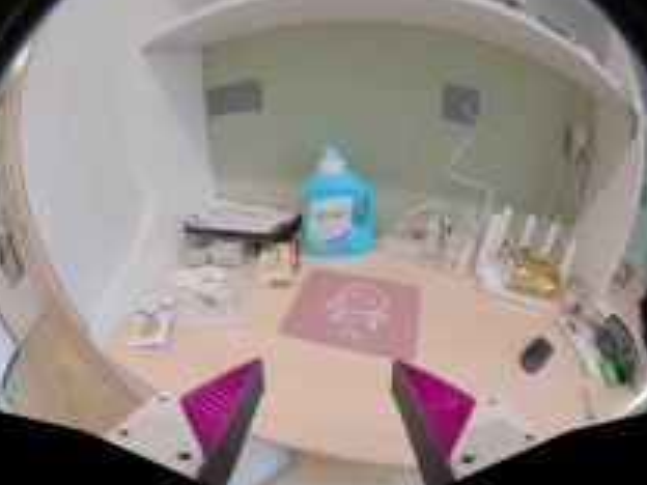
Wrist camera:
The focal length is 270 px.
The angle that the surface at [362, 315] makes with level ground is 1 degree.
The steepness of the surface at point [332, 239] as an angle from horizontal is 87 degrees.
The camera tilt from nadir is 57 degrees.
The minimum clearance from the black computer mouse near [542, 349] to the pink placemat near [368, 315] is 22.7 centimeters.
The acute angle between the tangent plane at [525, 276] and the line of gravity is 39 degrees.
